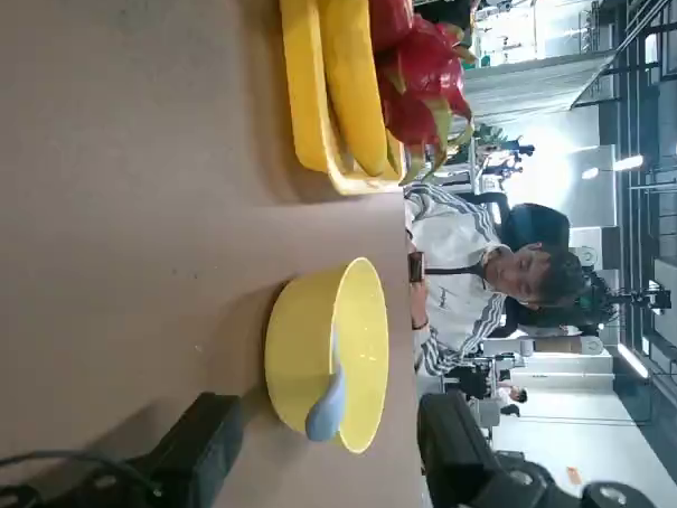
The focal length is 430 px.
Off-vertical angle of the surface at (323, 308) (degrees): 16
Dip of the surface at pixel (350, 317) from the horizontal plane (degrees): 57
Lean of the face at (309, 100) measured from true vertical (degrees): 30
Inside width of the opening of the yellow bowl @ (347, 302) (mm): 111
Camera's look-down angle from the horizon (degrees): 21
